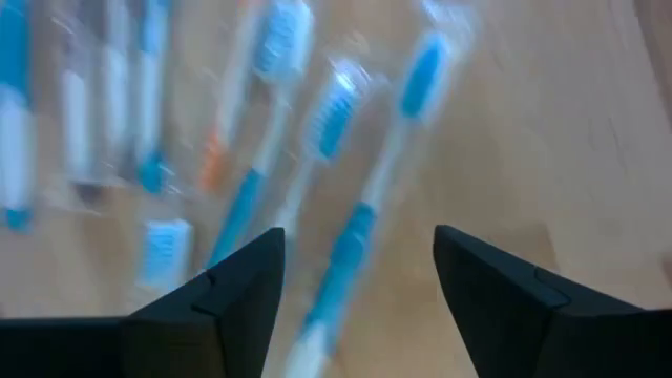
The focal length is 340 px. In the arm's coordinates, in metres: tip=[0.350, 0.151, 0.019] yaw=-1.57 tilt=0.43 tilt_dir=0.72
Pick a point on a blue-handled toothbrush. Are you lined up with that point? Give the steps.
Blue-handled toothbrush: at (352, 252)
Where the gripper would land: (381, 230)
Error right in the image: about -0.012 m
Error up in the image: about -0.009 m
Image right, in the arm's axes = (cos(yaw), sin(yaw)) = (cos(-1.57), sin(-1.57)) = (0.001, -1.000)
Image up, in the arm's axes = (-sin(yaw), cos(yaw)) = (1.000, 0.001)
Move = error right * image right + error up * image up = -0.012 * (0.001, -1.000) + (-0.009) * (1.000, 0.001) = (-0.009, 0.012) m
New position = tip + move = (0.350, 0.151) + (-0.009, 0.012) = (0.341, 0.163) m
Length of the move = sqrt((-0.009)^2 + 0.012^2) = 0.015 m
Lined up (within 0.02 m)? 0.015 < 0.02, so yes
